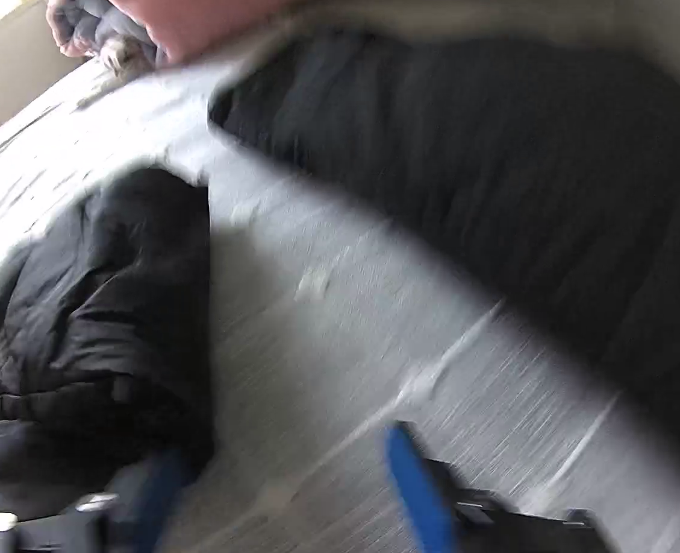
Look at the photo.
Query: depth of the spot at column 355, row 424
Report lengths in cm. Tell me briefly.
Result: 11.9 centimetres.
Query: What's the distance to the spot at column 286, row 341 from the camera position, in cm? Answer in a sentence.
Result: Its depth is about 14.2 centimetres.
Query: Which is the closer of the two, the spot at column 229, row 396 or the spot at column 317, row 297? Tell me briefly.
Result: Closer: the spot at column 229, row 396
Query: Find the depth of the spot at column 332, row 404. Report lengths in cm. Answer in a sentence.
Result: I'd estimate 12.4 centimetres.
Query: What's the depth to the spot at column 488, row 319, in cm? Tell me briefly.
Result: Around 13.7 centimetres.
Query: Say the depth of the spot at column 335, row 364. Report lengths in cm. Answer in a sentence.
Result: The camera is 13.3 centimetres from the spot at column 335, row 364.
